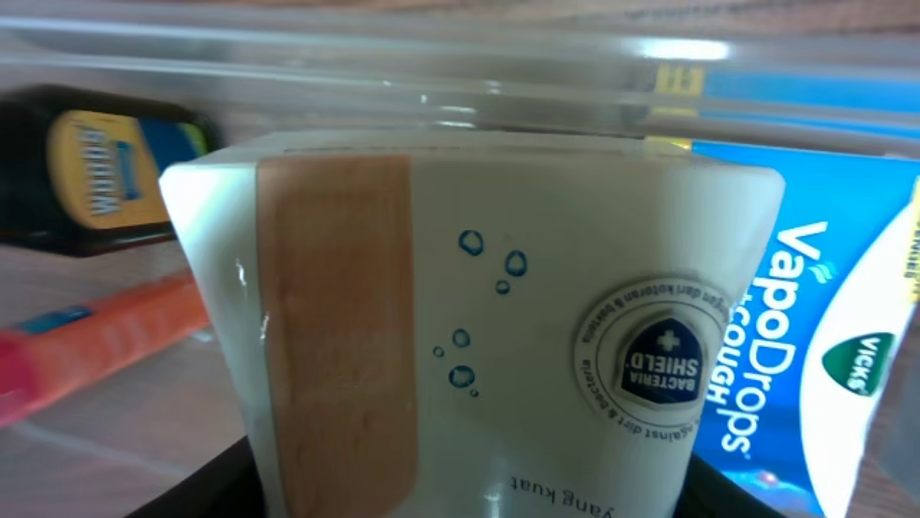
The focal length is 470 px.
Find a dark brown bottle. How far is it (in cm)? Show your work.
Pixel: (91, 143)
Edge pixels: (110, 94), (110, 251)
Apparent size = 251 - 94 = 157 px
Real size ≈ 5.2 cm
Distance = focal length · real size / apparent size = 470 · 5.2 / 157 = 15.6 cm
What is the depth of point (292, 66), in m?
0.184
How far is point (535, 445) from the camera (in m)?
0.071
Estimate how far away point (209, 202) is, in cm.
6.8
